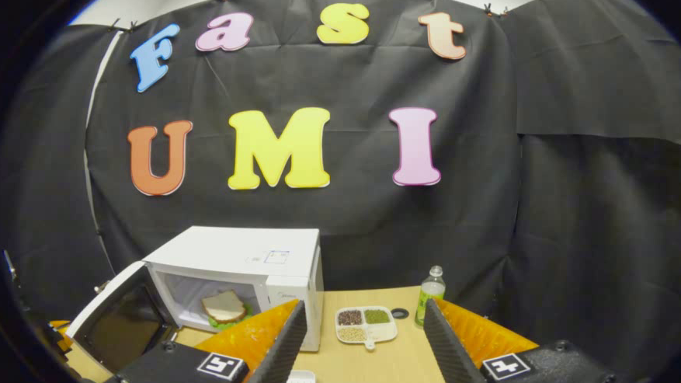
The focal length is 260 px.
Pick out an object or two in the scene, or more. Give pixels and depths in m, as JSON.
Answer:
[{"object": "microwave oven", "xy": [247, 263], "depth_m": 0.488}, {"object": "sandwich", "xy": [224, 306], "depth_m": 0.537}]

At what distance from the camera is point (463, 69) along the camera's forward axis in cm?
78.7

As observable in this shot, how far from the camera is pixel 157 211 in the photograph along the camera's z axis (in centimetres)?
81.5

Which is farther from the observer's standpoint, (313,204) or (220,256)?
(313,204)

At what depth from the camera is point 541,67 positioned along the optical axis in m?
0.61

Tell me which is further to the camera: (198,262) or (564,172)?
(564,172)

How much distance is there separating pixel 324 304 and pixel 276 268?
320mm

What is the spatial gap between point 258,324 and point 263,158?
792 millimetres

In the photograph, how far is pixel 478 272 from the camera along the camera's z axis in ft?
2.87

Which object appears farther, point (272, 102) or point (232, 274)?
point (272, 102)

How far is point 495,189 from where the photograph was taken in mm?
828

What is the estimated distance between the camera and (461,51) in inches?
30.64

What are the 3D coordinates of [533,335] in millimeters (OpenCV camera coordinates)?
(755, 634, 598)

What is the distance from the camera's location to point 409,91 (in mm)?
823

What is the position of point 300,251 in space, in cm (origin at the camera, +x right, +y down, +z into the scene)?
(-9.7, 15.8, 56.6)

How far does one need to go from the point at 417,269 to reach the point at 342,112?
28.40 inches

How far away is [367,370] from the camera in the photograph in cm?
41.0

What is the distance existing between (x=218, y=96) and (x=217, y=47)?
24.8 cm
